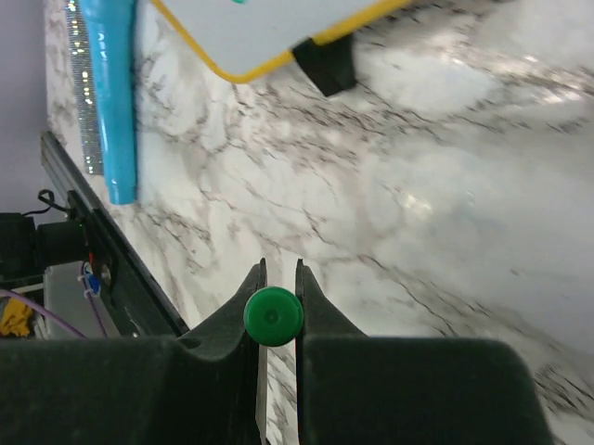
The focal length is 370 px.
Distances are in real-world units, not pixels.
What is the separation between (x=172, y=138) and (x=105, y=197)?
21.7cm

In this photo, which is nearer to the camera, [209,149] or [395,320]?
[395,320]

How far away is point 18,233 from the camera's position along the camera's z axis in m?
0.47

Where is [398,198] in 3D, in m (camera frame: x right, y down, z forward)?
(0.050, -0.013, 0.184)

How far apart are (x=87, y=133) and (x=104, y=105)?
0.05 m

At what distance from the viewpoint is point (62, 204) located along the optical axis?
0.66 meters

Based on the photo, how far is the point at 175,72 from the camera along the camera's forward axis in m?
0.32

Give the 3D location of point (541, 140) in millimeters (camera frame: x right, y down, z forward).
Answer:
(92, -32, 137)

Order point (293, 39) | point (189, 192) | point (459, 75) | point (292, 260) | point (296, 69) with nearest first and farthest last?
1. point (459, 75)
2. point (293, 39)
3. point (296, 69)
4. point (292, 260)
5. point (189, 192)

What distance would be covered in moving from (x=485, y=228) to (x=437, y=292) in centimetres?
3.9

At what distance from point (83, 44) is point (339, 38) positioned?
320 millimetres

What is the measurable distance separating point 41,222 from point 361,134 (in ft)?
2.48

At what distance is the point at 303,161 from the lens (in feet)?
0.74

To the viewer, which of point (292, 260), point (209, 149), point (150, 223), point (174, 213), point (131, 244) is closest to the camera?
point (292, 260)

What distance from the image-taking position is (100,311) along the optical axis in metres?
0.58

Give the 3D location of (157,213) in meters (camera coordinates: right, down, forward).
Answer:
(-0.150, -0.011, 0.384)

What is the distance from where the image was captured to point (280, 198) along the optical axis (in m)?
0.25

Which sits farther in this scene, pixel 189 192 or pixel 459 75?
pixel 189 192

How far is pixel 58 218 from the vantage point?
707 millimetres

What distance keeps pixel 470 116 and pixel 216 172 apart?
0.20 meters

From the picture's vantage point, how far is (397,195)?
18.4cm

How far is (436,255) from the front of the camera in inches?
6.84

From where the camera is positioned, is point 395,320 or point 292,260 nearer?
point 395,320
